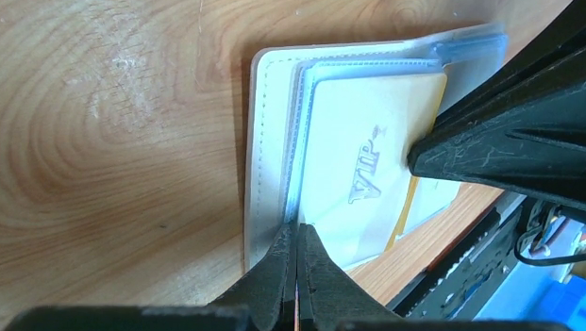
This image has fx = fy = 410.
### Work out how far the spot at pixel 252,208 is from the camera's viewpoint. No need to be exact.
0.13 m.

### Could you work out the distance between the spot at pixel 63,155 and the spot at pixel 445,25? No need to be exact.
0.16 m.

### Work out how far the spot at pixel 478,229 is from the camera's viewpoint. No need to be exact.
0.34 m.

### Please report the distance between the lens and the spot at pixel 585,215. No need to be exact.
0.41 m.

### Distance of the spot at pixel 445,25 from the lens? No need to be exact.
0.18 m.

